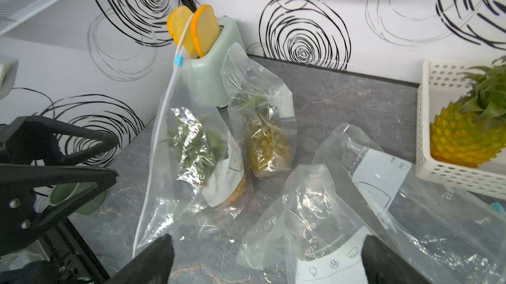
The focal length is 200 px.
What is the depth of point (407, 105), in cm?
48.8
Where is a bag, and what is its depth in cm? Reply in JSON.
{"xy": [260, 106], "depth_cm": 42.7}
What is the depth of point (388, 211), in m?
0.331
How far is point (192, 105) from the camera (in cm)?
30.2
